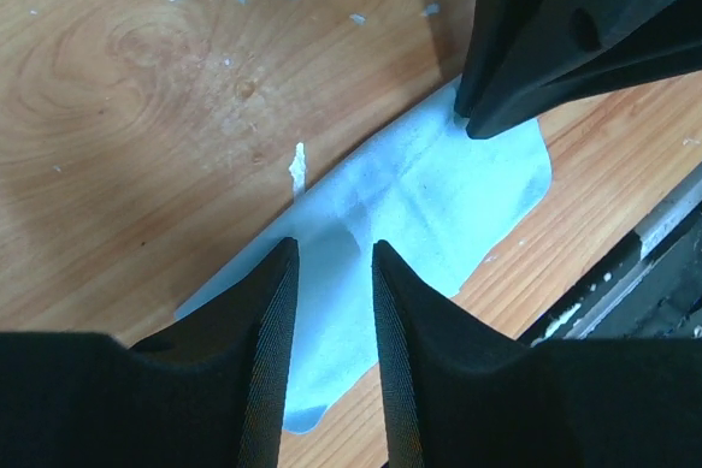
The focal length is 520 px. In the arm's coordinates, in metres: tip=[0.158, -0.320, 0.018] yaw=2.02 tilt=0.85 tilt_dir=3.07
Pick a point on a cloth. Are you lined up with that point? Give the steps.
Cloth: at (432, 190)
Going straight down, the gripper lands at: (320, 243)
Error right in the image ~ 0.041 m
Error up in the image ~ 0.014 m
Image right, in the arm's axes = (cos(yaw), sin(yaw)) = (cos(2.02), sin(2.02)) = (-0.434, 0.901)
Image up, in the arm's axes = (-sin(yaw), cos(yaw)) = (-0.901, -0.434)
Move = error right * image right + error up * image up = 0.041 * (-0.434, 0.901) + 0.014 * (-0.901, -0.434) = (-0.030, 0.031) m
Target = tip + move = (0.158, -0.320) + (-0.030, 0.031) = (0.128, -0.289) m
Length of the move = sqrt((-0.030)**2 + 0.031**2) = 0.043 m
Lined up (within 0.02 m)? 0.043 >= 0.02, so no
